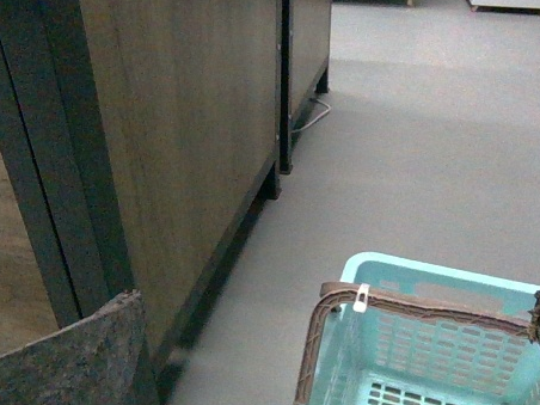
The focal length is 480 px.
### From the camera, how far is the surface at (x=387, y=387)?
Somewhere near 67.5 centimetres.

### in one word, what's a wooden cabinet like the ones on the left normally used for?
storage

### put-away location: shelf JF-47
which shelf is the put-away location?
the put-away location is shelf JF-47.

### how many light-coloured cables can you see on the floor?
there's one cable on the floor.

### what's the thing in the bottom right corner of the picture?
it's a light teal plastic basket with a brown handle.

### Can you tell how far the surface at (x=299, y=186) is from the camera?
Looks like 115.8 centimetres.

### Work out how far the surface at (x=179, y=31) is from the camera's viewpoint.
It's roughly 54.0 centimetres from the lens.

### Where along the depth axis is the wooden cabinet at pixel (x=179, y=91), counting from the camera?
Maybe 55.7 centimetres.

